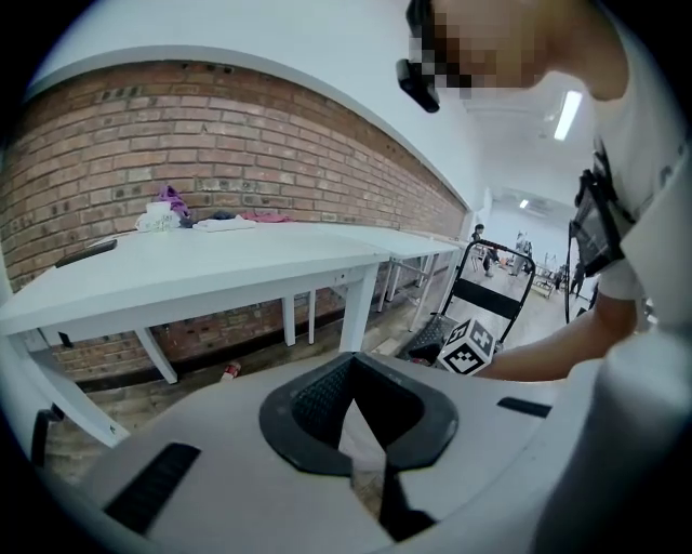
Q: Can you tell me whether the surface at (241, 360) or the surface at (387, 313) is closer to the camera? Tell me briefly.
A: That's the surface at (241, 360).
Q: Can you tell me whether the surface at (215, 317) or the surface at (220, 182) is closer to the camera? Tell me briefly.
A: That's the surface at (220, 182).
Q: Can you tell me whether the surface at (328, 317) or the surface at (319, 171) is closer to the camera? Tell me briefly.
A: That's the surface at (319, 171).
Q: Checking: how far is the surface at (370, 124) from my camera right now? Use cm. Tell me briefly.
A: It's 84.2 cm away.
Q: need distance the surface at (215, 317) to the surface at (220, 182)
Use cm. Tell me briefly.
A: 62.7 cm
